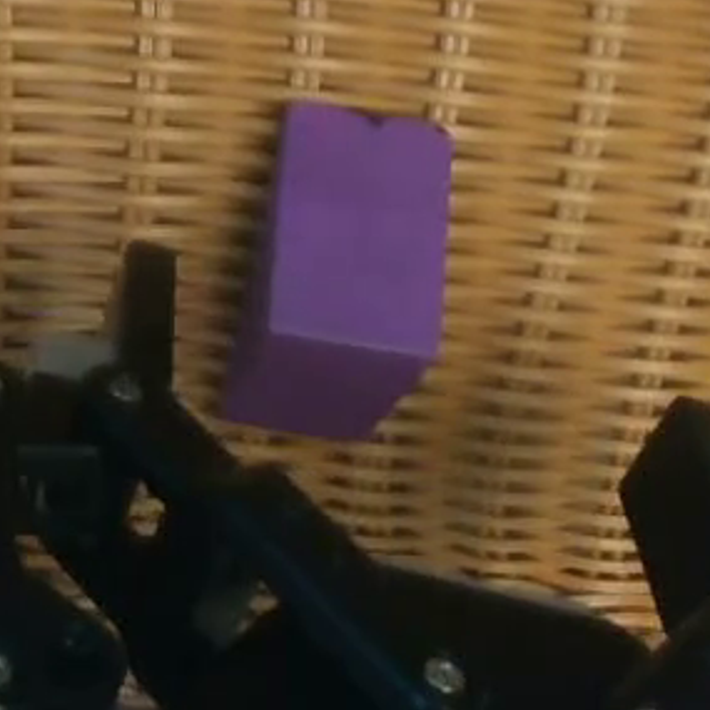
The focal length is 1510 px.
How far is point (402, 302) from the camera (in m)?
0.251
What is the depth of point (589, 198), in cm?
26.9
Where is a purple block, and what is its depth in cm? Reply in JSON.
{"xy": [340, 337], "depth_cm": 24.9}
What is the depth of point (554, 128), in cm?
26.3
